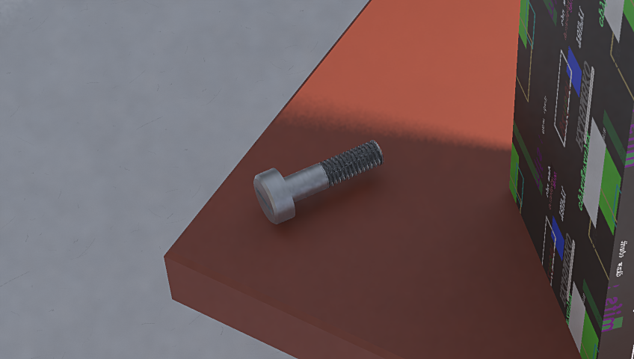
1. how far is it the bolt at (312,179) to the spot at pixel (140,11)
A: 2057 millimeters
B: 1021 millimeters
C: 4145 millimeters
D: 8350 millimeters
B
2. Depth of the spot at pixel (274,75) from the viewer?
A: 1519 millimeters
B: 1052 millimeters
C: 2195 millimeters
D: 3171 millimeters
A
3. From this vantage point, how far off is the spot at pixel (573,54)?
A: 260 millimeters
B: 481 millimeters
B
4. For my depth test, please say which of the bolt at (312,179) and the spot at pixel (584,139) is the farther object.
A: the spot at pixel (584,139)
B: the bolt at (312,179)
B
5. Give me the depth of the spot at pixel (262,209).
A: 382 millimeters
B: 926 millimeters
C: 1442 millimeters
D: 595 millimeters
D
